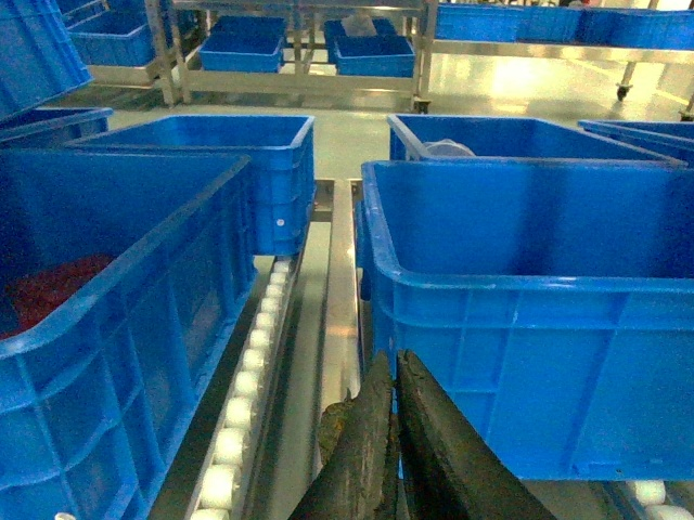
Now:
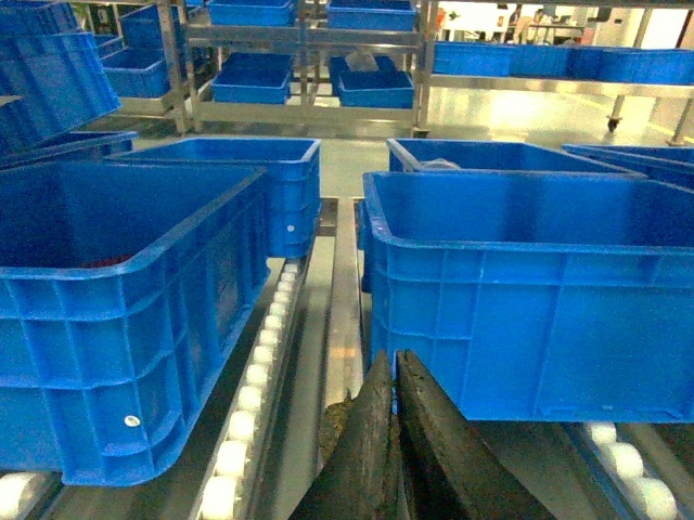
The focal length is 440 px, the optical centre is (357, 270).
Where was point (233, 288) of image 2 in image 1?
[212, 302]
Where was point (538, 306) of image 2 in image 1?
[583, 353]
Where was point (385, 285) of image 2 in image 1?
[390, 323]
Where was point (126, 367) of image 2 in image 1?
[49, 460]
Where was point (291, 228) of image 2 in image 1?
[280, 222]
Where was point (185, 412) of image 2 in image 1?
[144, 482]
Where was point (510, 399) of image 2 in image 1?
[540, 454]
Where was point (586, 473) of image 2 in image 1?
out of view
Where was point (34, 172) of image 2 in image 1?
out of view
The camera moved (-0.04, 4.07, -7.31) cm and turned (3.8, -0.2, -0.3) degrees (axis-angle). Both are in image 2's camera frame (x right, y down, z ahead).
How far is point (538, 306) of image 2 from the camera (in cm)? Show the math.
In image 1: (583, 353)
Lens distortion: small
Without the rotation = (583, 353) rotated by (-3.8, 0.2, 0.3) degrees = (588, 385)
Shift in y = 385 − 306 = 79 px
Pixels from centre = 385 − 270 = 115 px
Depth = (focal length × move down − pixels from centre × move ahead) / shift = (440 × 4.07 − 115 × (-7.31)) / 79 = (1790.8 − (-840.65)) / 79 = 2631.45 / 79 = 33.3 cm
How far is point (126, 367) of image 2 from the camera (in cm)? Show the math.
In image 1: (49, 460)
Lens distortion: small
Without the rotation = (49, 460) rotated by (-3.8, 0.2, 0.3) degrees = (41, 493)
Shift in y = 493 − 367 = 126 px
Pixels from centre = 493 − 270 = 223 px
Depth = (focal length × move down − pixels from centre × move ahead) / shift = (440 × 4.07 − 223 × (-7.31)) / 126 = (1790.8 − (-1630.13)) / 126 = 3420.93 / 126 = 27.2 cm
